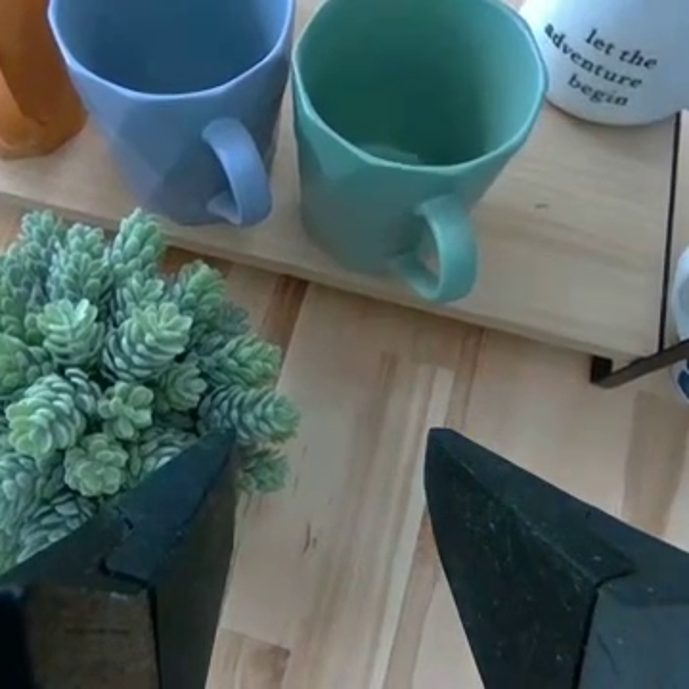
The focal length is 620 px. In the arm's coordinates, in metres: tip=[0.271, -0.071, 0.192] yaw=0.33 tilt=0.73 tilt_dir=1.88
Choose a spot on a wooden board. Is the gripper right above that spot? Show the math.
Wooden board: pixel (575, 209)
Spot straight below the gripper: (298, 545)
Error right in the picture ~ 0.137 m
Error up in the picture ~ 0.156 m
Picture right, in the arm's axes = (cos(yaw), sin(yaw)) = (cos(0.33), sin(0.33)) = (0.946, 0.324)
Picture up, in the arm's axes = (-sin(yaw), cos(yaw)) = (-0.324, 0.946)
Move = error right * picture right + error up * picture up = 0.137 * (0.946, 0.324) + 0.156 * (-0.324, 0.946) = (0.079, 0.192) m
New position = tip + move = (0.271, -0.071) + (0.079, 0.192) = (0.350, 0.121) m
Length of the move = sqrt(0.079**2 + 0.192**2) = 0.208 m
Lined up (within 0.02 m)? 0.208 >= 0.02, so no
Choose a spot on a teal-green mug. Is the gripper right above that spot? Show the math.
Teal-green mug: pixel (418, 75)
Spot straight below the gripper: (298, 545)
Error right in the picture ~ 0.048 m
Error up in the picture ~ 0.183 m
Picture right, in the arm's axes = (cos(yaw), sin(yaw)) = (cos(0.33), sin(0.33)) = (0.946, 0.324)
Picture up, in the arm's axes = (-sin(yaw), cos(yaw)) = (-0.324, 0.946)
Move = error right * picture right + error up * picture up = 0.048 * (0.946, 0.324) + 0.183 * (-0.324, 0.946) = (-0.014, 0.189) m
New position = tip + move = (0.271, -0.071) + (-0.014, 0.189) = (0.257, 0.118) m
Length of the move = sqrt((-0.014)**2 + 0.189**2) = 0.190 m
Lined up (within 0.02 m)? 0.190 >= 0.02, so no
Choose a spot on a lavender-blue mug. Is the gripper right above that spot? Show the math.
Lavender-blue mug: pixel (175, 64)
Spot straight below the gripper: (298, 545)
Error right in the picture ~ -0.060 m
Error up in the picture ~ 0.208 m
Picture right, in the arm's axes = (cos(yaw), sin(yaw)) = (cos(0.33), sin(0.33)) = (0.946, 0.324)
Picture up, in the arm's axes = (-sin(yaw), cos(yaw)) = (-0.324, 0.946)
Move = error right * picture right + error up * picture up = -0.060 * (0.946, 0.324) + 0.208 * (-0.324, 0.946) = (-0.124, 0.177) m
New position = tip + move = (0.271, -0.071) + (-0.124, 0.177) = (0.147, 0.106) m
Length of the move = sqrt((-0.124)**2 + 0.177**2) = 0.216 m
Lined up (within 0.02 m)? 0.216 >= 0.02, so no
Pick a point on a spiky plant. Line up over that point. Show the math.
Spiky plant: pixel (98, 360)
Spot straight below the gripper: (298, 545)
Error right in the picture ~ -0.068 m
Error up in the picture ~ 0.045 m
Picture right, in the arm's axes = (cos(yaw), sin(yaw)) = (cos(0.33), sin(0.33)) = (0.946, 0.324)
Picture up, in the arm's axes = (-sin(yaw), cos(yaw)) = (-0.324, 0.946)
Move = error right * picture right + error up * picture up = -0.068 * (0.946, 0.324) + 0.045 * (-0.324, 0.946) = (-0.079, 0.021) m
New position = tip + move = (0.271, -0.071) + (-0.079, 0.021) = (0.192, -0.050) m
Length of the move = sqrt((-0.079)**2 + 0.021**2) = 0.082 m
Lined up already (within 0.02 m)? 0.082 >= 0.02, so no
